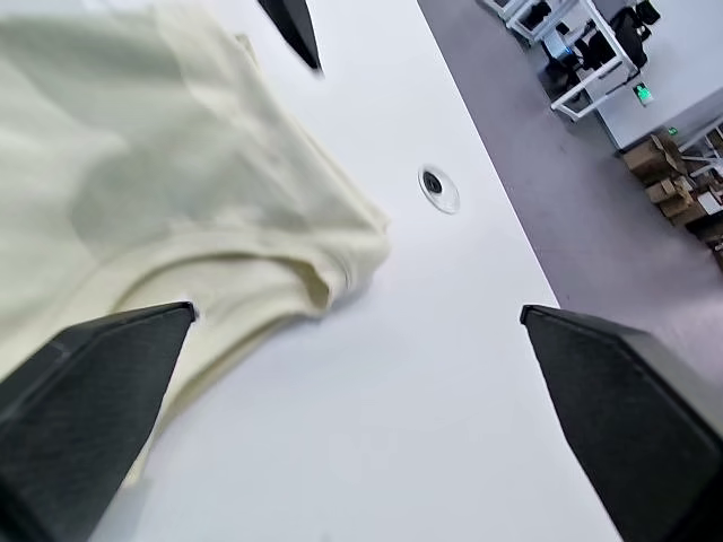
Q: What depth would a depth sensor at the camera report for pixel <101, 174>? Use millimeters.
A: 175
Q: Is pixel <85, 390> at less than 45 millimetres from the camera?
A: no
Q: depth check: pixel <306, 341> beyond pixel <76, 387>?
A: yes
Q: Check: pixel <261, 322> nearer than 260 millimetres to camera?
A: yes
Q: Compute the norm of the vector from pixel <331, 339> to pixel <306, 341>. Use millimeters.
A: 18
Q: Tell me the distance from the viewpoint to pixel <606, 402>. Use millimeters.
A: 65
